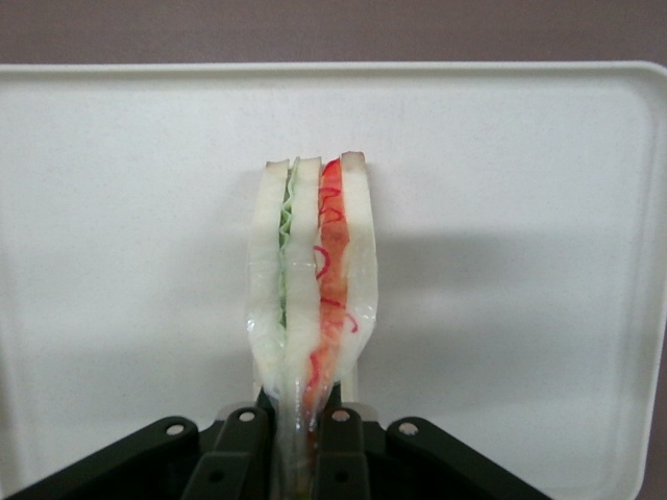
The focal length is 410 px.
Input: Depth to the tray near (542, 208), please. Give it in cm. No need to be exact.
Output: Roughly 22 cm.
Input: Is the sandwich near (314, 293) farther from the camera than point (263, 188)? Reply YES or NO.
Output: NO
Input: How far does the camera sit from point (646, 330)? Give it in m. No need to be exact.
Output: Its depth is about 0.23 m.
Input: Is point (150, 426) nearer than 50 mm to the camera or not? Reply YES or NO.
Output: NO
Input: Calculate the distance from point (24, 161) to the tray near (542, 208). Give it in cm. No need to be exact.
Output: It's about 27 cm.
